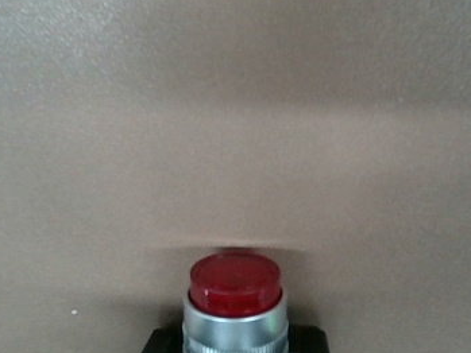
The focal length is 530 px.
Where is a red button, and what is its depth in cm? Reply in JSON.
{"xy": [234, 283], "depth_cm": 13.2}
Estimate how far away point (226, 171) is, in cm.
14.1
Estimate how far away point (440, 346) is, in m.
0.16
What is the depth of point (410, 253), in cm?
14.9
